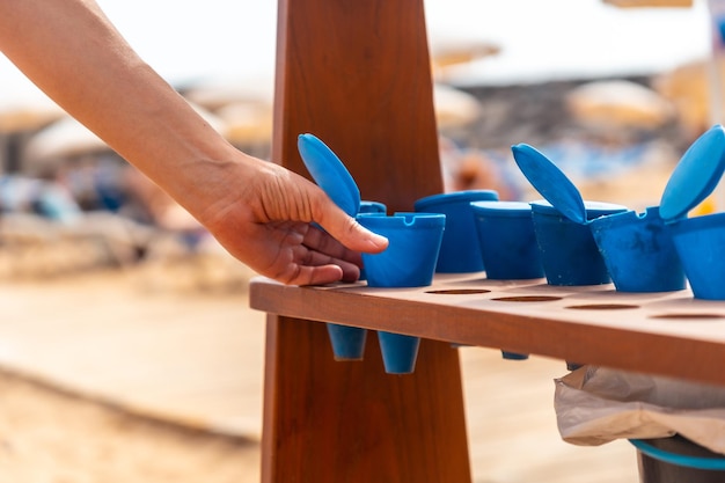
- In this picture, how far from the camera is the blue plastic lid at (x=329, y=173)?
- Around 1054 mm.
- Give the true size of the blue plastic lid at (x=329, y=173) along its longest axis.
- Roughly 80 mm.
